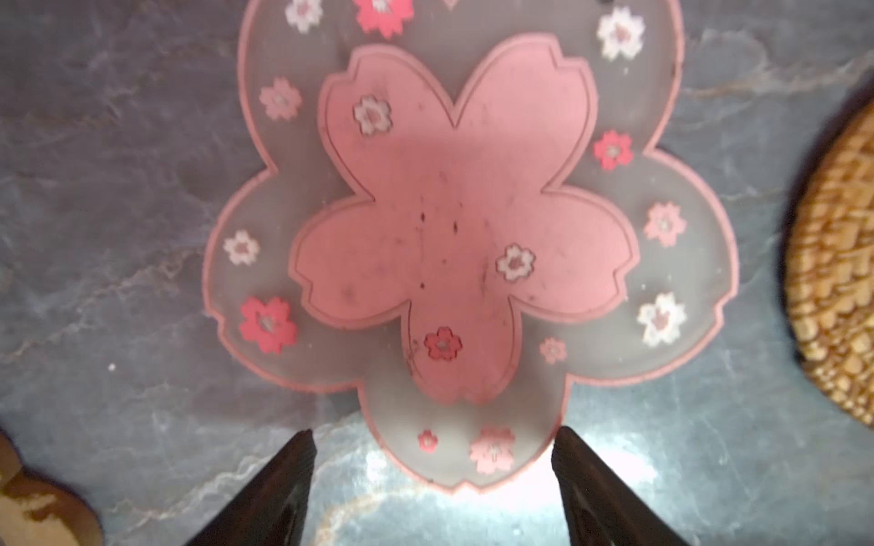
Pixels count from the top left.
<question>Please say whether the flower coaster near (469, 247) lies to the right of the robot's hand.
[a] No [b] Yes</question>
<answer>b</answer>
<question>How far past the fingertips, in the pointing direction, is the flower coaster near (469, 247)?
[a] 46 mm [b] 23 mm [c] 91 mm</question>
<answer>b</answer>
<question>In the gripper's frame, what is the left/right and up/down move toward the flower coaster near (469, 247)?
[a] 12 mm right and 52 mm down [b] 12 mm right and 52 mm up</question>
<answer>b</answer>
